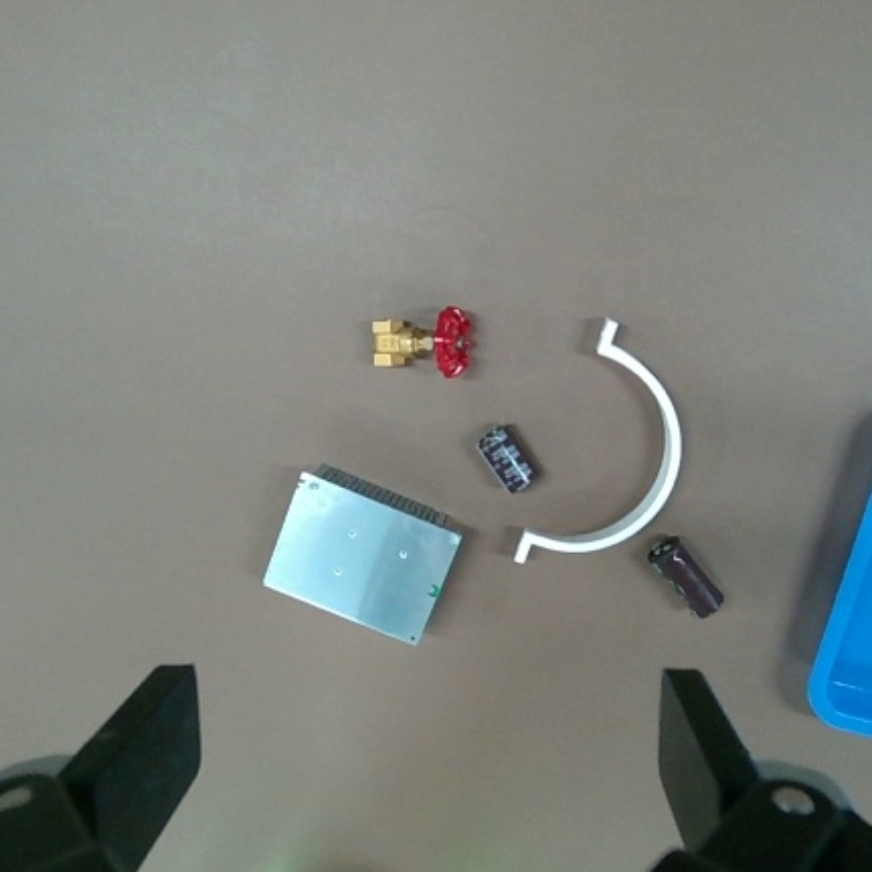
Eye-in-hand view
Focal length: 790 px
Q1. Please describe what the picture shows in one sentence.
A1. A view past two black gripper fingers shows a brass valve with a red handle, a white curved bracket, a silver metal box and two dark cylinders on a plain grey-brown surface, with part of a blue tray at the right edge.

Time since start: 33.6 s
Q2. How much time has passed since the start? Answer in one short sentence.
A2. 33.6 seconds have passed since the start.

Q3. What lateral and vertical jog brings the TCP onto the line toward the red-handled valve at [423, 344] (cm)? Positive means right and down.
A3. -3.1, -7.7

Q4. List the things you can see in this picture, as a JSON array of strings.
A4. ["valve", "curved bracket", "metal box", "small dark cylinder", "small dark cylinder", "plastic tray", "gripper fingers"]

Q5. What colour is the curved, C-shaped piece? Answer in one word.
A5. White

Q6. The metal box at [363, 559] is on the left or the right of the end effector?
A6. left

